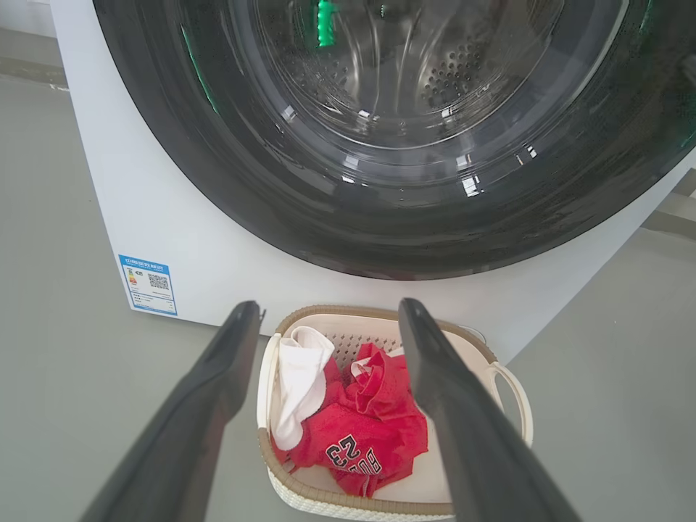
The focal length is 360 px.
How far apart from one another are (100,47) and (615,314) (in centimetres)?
112.6

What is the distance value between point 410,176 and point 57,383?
0.488m

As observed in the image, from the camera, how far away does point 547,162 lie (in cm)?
34.5

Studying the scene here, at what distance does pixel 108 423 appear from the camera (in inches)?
15.30

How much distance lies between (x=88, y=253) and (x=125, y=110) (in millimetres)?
340

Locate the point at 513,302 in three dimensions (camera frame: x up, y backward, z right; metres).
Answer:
(-0.051, -0.435, 0.202)

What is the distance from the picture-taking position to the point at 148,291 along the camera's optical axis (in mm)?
483

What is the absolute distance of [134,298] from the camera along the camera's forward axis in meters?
0.492

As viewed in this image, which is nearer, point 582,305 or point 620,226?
point 620,226

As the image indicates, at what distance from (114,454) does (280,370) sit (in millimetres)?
216

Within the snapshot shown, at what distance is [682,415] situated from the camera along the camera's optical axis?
2.302ft

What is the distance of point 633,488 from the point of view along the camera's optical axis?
0.542 metres

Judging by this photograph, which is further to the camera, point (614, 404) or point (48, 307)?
point (614, 404)

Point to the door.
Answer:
[205,145]

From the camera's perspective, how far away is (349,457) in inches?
15.40

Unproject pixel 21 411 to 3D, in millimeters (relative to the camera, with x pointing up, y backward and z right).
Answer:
(-175, -367, -380)

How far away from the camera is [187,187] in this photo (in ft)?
1.245
